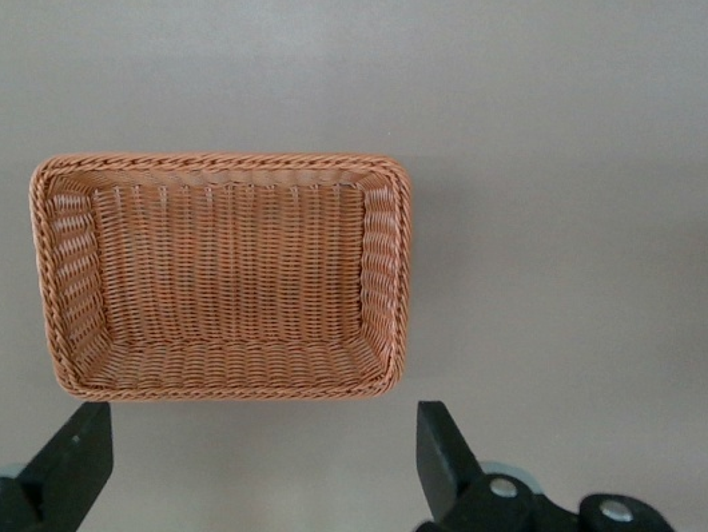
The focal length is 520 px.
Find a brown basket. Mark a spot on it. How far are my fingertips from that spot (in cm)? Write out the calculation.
Where the fingertips would meet: pixel (265, 412), depth ≈ 16.4 cm
Brown basket: pixel (222, 274), depth ≈ 54.2 cm
Forward = object depth − fingertip depth = 54.2 − 16.4 = 37.8 cm
Right of the fingertips ≈ -6.9 cm
Down from the fingertips ≈ -0.2 cm
Total distance = √(forward² + right² + down²) = √(37.8² + (-6.9)² + (-0.2)²) = 38.4 cm
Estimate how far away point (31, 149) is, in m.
0.511
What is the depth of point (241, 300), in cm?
54.9
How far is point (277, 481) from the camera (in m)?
0.606
